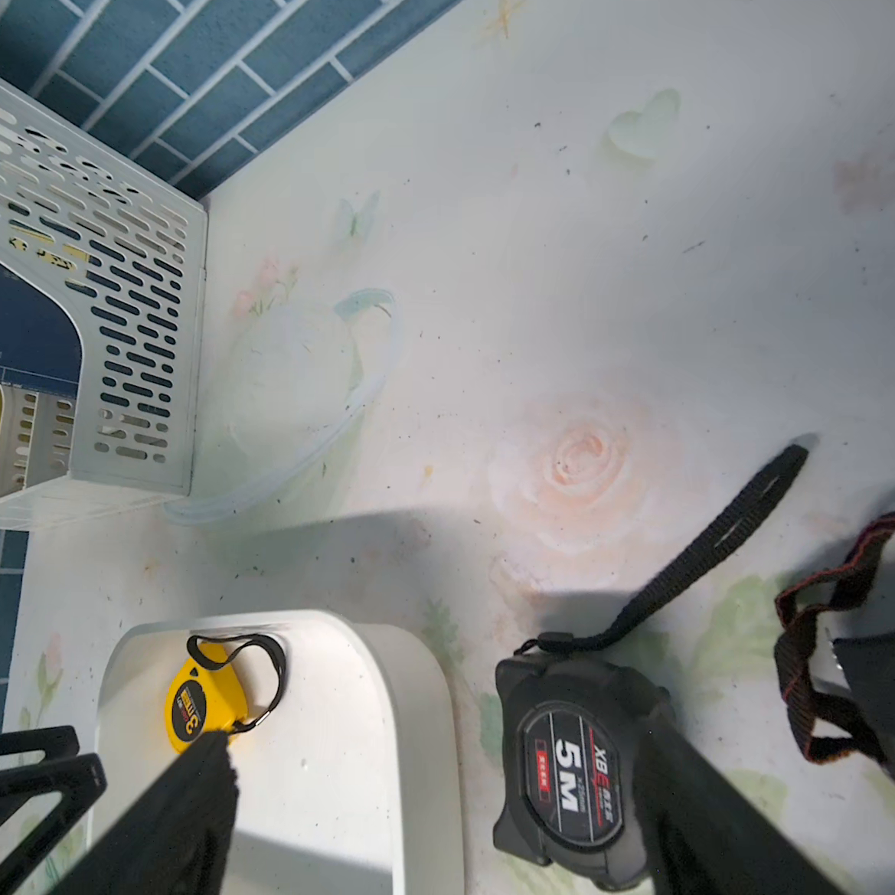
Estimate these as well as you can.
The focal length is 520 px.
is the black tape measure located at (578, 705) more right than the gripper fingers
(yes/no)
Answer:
yes
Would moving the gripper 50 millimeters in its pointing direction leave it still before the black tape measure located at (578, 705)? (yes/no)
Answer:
yes
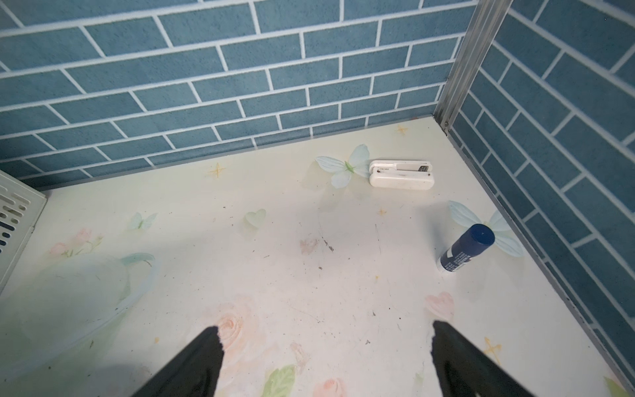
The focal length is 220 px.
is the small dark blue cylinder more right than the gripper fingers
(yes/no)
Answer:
yes
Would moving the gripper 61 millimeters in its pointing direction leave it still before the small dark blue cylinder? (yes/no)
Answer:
yes
